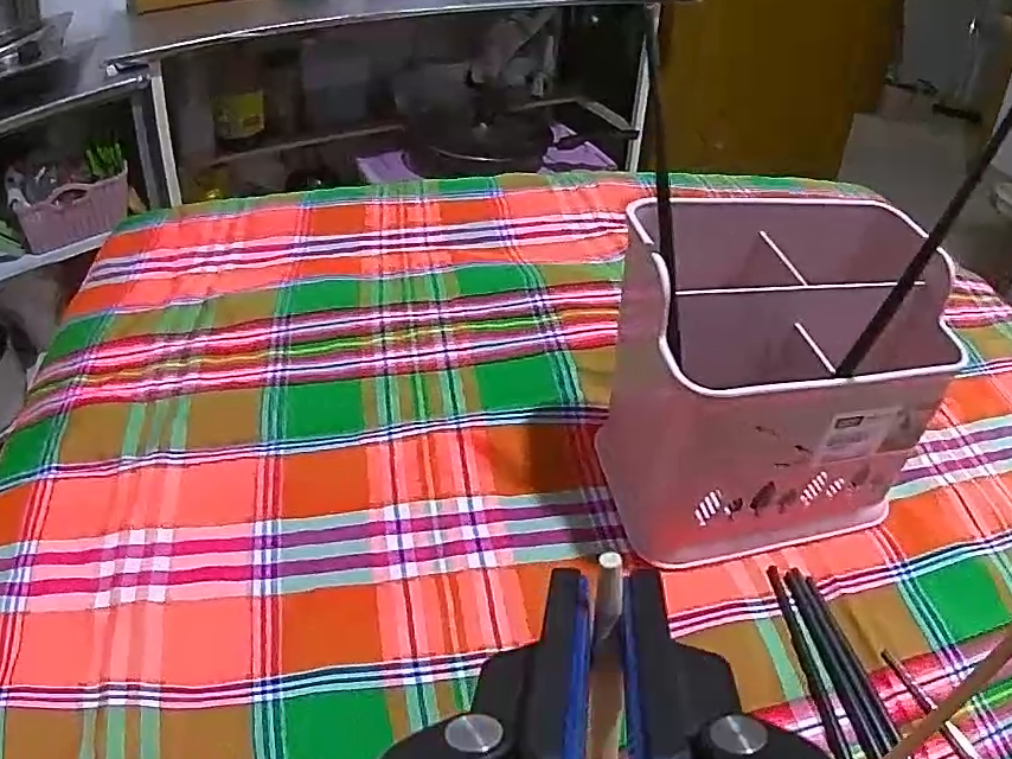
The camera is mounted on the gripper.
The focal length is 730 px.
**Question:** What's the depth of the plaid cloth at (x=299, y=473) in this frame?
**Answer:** It's 34.4 centimetres away.

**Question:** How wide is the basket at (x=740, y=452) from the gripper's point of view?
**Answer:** Around 15.5 centimetres, I'd say.

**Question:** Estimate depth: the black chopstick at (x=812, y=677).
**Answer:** Close to 30.0 centimetres.

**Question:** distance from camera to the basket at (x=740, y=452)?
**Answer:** Approximately 30.0 centimetres.

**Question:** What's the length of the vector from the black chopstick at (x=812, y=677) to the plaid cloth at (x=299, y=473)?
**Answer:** I get 26.6 centimetres.

